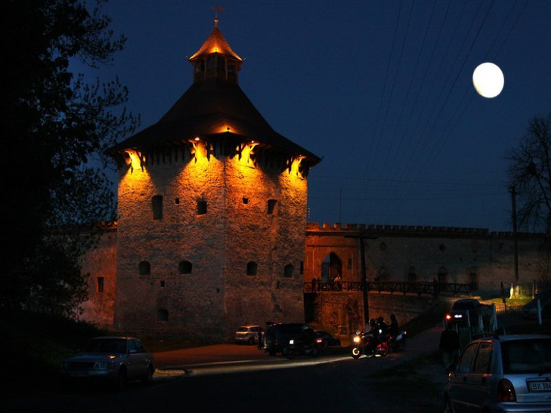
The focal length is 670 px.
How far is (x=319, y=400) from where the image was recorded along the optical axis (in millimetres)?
12367

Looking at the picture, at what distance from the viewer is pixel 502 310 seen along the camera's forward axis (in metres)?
28.5

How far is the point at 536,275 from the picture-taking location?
52562mm

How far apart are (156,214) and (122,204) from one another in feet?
8.96

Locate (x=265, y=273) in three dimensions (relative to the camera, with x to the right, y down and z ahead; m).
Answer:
(-0.56, 3.83, 38.00)

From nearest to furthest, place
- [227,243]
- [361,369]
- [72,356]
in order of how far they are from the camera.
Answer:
[72,356]
[361,369]
[227,243]

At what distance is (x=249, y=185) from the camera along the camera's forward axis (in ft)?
124

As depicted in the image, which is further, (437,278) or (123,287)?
(437,278)

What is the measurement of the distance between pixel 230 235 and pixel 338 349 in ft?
34.1

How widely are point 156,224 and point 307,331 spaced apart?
14.9 meters

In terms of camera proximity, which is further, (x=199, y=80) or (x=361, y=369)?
(x=199, y=80)

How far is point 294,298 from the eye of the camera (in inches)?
1555

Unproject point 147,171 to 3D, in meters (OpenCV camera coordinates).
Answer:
(-7.64, -2.11, 39.66)

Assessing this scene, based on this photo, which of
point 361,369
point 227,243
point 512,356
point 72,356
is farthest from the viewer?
point 227,243

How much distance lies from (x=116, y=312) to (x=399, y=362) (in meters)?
23.8

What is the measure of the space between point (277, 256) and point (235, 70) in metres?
13.3

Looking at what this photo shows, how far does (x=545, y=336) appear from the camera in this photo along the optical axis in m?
7.52

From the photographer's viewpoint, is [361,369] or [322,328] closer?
[361,369]

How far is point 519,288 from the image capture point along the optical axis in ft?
121

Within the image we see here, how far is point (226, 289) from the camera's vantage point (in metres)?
35.9

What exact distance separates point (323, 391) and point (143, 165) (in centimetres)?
2828

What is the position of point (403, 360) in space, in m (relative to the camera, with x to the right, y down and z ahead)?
(3.86, 4.65, 20.14)

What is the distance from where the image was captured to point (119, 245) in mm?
40344
